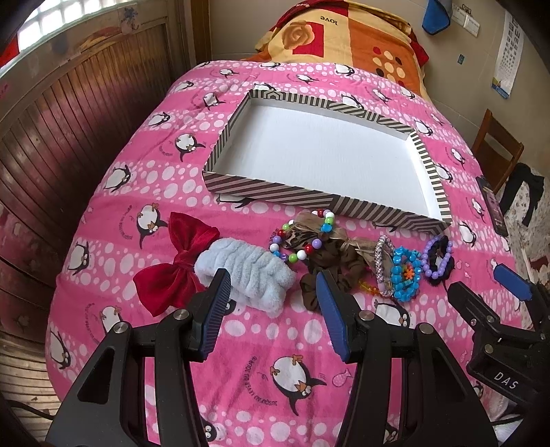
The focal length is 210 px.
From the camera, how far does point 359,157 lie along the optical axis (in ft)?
0.997

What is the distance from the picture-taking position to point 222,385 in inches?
5.86

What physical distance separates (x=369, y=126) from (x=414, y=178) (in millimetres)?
135

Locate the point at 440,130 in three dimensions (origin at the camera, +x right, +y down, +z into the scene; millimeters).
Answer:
(442, -248, 381)

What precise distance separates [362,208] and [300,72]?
1.372 feet

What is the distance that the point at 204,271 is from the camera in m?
0.169

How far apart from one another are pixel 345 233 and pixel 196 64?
2.660 feet

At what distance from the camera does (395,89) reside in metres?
0.412

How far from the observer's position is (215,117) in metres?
0.335

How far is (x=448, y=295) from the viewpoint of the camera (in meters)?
0.200

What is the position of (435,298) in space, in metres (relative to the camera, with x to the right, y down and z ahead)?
(0.207, 0.093, 0.198)

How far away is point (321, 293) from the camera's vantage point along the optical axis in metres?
0.109

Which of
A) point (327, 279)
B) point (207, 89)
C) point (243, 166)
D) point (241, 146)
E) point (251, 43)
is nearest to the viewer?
point (327, 279)

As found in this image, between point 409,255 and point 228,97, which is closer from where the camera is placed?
point 409,255

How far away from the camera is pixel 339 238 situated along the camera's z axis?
0.198 metres

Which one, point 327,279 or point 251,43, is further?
point 251,43

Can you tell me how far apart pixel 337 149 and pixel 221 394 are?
0.353m

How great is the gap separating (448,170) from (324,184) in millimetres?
323

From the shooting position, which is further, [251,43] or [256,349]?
[251,43]

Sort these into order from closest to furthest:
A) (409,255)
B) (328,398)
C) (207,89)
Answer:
1. (328,398)
2. (409,255)
3. (207,89)

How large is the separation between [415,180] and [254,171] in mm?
268

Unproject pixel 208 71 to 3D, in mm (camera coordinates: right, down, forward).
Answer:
(-161, -388, 416)

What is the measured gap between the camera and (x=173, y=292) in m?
0.174
